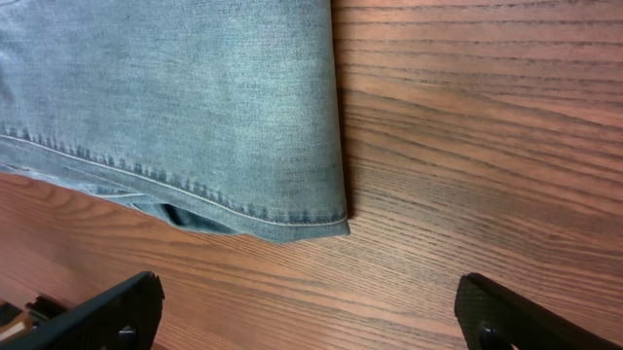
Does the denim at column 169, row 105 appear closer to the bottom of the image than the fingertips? no
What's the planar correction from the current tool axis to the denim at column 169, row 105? 10.5 cm to the left; 2.0 cm up
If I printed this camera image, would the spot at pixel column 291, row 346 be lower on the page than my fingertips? yes
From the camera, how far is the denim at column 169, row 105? about 23.4 cm
